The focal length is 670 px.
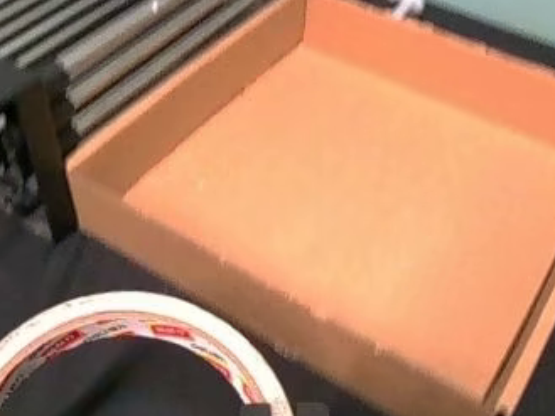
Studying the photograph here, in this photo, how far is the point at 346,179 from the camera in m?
0.339

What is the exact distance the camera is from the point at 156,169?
337 millimetres

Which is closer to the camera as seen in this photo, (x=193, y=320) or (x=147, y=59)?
(x=193, y=320)

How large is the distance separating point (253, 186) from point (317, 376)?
109 millimetres

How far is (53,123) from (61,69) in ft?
0.071

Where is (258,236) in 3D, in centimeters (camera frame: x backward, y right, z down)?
(-30.9, -0.9, 1.3)

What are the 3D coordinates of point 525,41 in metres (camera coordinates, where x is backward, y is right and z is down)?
(-0.439, 0.162, -0.109)

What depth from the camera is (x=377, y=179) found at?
1.116 feet

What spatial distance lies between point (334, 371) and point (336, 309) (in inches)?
1.38

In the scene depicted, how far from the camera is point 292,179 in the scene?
1.106ft

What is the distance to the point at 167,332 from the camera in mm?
196

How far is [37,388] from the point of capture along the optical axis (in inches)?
9.90

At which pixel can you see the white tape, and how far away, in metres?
(56, 336), 0.187 metres

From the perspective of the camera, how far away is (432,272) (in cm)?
29.9

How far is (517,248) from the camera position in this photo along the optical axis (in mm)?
311

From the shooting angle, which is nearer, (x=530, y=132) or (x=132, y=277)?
(x=132, y=277)

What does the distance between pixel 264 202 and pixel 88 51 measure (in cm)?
10.8

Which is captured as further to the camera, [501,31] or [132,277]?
[501,31]
